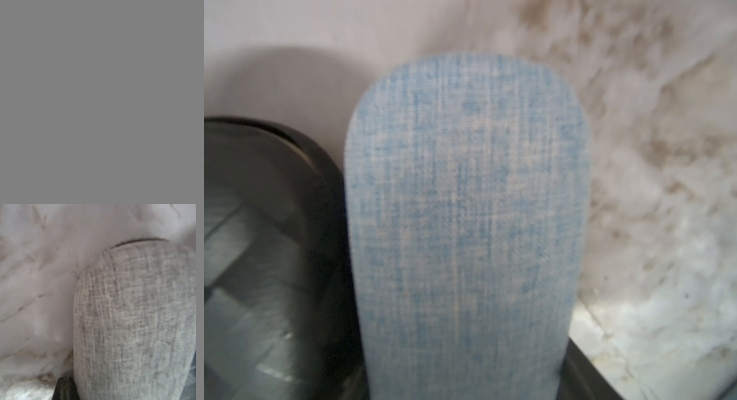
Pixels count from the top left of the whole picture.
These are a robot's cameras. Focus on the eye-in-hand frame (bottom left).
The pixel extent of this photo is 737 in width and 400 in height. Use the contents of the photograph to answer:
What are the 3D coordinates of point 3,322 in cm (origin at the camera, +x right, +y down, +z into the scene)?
(-4.7, 1.0, 5.7)

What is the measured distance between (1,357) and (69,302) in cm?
4.8

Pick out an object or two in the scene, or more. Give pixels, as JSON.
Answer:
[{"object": "grey case", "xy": [135, 330]}]

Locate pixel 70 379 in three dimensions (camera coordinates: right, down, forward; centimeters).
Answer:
(-1.9, 4.9, 8.5)

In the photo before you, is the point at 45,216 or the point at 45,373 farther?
the point at 45,373

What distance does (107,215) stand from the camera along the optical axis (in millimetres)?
68

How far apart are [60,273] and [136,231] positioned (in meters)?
0.04

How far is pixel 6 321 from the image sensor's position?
0.190 ft

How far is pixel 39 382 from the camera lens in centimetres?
7.7

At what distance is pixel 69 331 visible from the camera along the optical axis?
0.250 ft

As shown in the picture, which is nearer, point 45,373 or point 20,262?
point 20,262

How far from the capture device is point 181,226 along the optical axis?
0.296ft

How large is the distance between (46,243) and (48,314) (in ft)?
0.11

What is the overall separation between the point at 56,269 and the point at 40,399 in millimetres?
82

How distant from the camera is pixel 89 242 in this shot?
2.66 inches

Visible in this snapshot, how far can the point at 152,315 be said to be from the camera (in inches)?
2.86

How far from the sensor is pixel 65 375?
85 millimetres

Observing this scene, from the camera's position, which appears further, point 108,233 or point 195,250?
point 195,250
